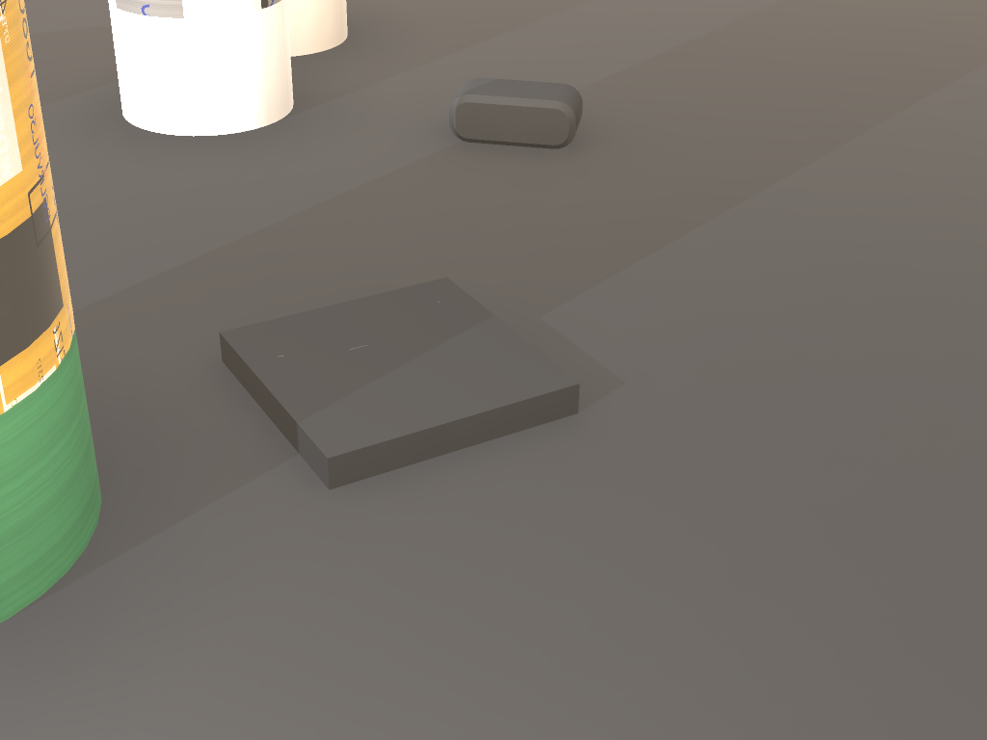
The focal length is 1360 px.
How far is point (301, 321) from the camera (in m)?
0.33
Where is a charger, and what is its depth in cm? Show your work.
Position in the image: (516, 113)
Edges: (450, 107), (580, 117)
Apparent span = √((580 - 450)² + (117 - 107)²) = 130 px
Real span ≈ 4.3 cm
Distance = focal length × real span / apparent span = 1360 × 4.3 / 130 = 45.0 cm
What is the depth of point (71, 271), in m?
0.37
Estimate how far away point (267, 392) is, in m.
0.30
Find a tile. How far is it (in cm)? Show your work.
Position in the image: (395, 380)
Edges: (265, 413), (532, 346)
Apparent span = √((532 - 265)² + (413 - 346)²) = 275 px
Real span ≈ 6.4 cm
Distance = focal length × real span / apparent span = 1360 × 6.4 / 275 = 31.7 cm
